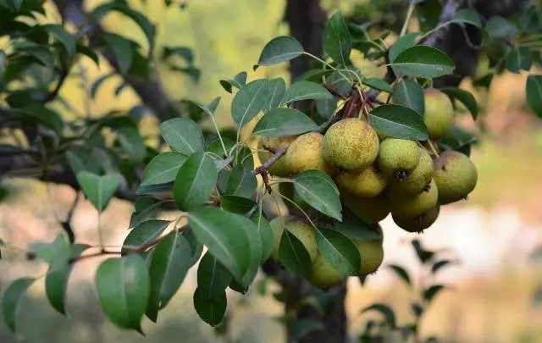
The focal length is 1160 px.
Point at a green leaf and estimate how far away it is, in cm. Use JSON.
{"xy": [167, 271], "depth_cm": 75.1}
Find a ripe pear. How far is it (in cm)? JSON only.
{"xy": [351, 144], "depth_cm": 80.6}
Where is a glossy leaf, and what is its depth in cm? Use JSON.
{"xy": [284, 123], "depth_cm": 85.4}
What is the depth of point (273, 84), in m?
0.902
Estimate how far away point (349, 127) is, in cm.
81.7
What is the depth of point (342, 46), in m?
0.925
